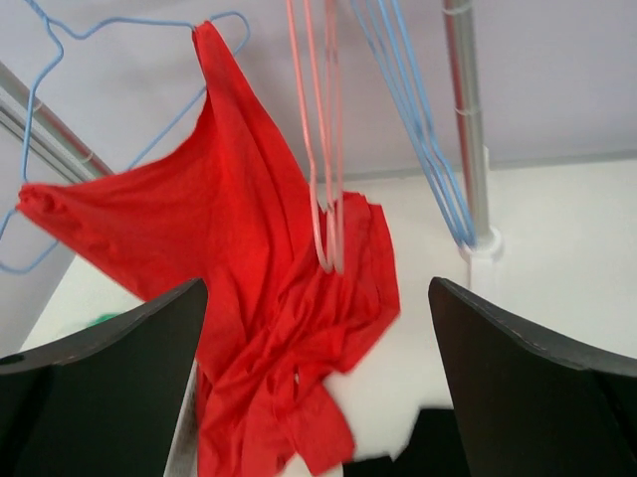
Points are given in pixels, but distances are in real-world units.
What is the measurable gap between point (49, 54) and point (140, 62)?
161 mm

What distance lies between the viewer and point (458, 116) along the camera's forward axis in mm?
375

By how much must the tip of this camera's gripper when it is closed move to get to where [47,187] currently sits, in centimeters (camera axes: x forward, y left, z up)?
(20.6, 25.1, 7.0)

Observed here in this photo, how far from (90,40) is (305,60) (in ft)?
1.121

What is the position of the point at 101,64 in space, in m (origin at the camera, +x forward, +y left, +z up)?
(0.631, 0.359, 0.295)

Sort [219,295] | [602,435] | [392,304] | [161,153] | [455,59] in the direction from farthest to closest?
[161,153], [392,304], [219,295], [455,59], [602,435]

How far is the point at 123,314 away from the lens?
0.106 metres

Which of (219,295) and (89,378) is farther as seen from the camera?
(219,295)

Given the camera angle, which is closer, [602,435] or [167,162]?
[602,435]

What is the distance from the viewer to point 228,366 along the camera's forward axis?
49.3cm

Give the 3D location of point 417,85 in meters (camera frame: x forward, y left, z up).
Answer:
(0.566, -0.143, 0.231)

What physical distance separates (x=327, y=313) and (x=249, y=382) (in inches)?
5.28

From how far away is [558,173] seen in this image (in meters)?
0.597

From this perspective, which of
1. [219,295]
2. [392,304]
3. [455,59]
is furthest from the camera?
[392,304]

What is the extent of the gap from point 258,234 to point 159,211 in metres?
0.139

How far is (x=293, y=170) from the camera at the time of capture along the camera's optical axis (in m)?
0.544

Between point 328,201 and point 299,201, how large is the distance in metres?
0.083

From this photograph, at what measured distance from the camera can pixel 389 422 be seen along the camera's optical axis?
46.9 cm

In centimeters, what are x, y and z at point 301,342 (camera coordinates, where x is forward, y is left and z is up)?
(51.3, 2.5, -13.1)

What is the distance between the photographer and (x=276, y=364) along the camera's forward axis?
50.3 centimetres

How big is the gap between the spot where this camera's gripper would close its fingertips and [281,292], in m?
0.391

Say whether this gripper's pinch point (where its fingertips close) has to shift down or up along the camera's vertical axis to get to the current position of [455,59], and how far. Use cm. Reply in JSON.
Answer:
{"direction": "up", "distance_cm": 17.5}

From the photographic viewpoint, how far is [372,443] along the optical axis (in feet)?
1.512

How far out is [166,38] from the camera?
0.572m

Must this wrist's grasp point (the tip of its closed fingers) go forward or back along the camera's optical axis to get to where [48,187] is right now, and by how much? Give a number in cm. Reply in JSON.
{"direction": "forward", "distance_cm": 20.7}

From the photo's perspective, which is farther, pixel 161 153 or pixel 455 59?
pixel 161 153

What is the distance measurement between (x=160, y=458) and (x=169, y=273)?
0.371 meters
